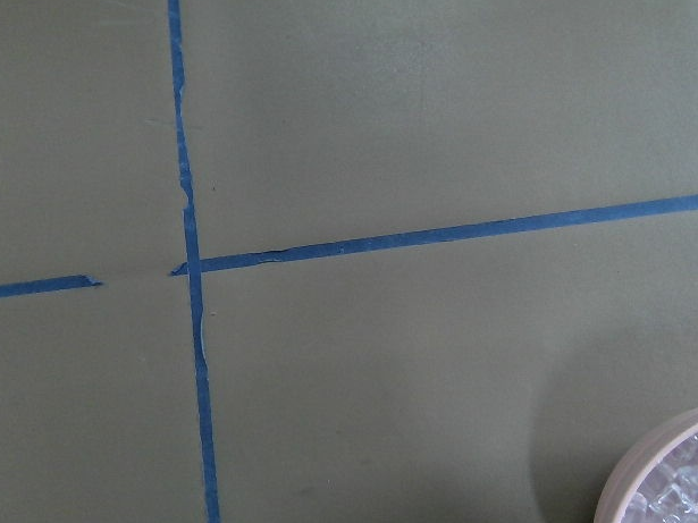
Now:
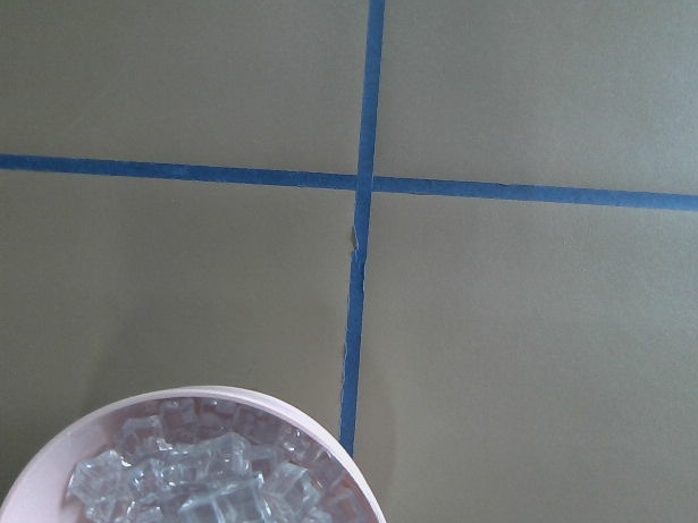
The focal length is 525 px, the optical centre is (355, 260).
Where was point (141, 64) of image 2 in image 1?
[519, 129]
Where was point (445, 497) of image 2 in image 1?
out of view
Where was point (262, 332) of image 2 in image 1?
[689, 353]
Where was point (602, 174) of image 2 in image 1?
out of view
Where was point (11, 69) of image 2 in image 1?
[402, 157]
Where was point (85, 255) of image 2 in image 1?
[502, 310]
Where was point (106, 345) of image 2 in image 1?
[538, 390]
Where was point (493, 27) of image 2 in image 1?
out of view
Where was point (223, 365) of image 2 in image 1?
[657, 391]
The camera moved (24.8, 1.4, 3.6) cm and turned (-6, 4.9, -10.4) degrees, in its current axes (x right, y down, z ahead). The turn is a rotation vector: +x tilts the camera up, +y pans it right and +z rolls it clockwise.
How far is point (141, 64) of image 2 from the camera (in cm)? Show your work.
Match in image 1: (519, 129)
Lens distortion: small
Corrected for the turn = (519, 129) rotated by (6, -4.9, 10.4) degrees = (501, 102)
Parallax in x = 501 - 141 = 360 px
Pixels from centre = 501 - 355 = 146 px
Depth = (focal length · move right - pixels from centre · move ahead) / parallax = (525 · 24.8 - 146 · 3.6) / 360 = (13020 - 525.6) / 360 = 12494.4 / 360 = 34.7 cm
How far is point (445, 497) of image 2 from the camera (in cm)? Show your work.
Match in image 1: out of view, so can't triangulate
Depth by eye ≈ 34.9 cm
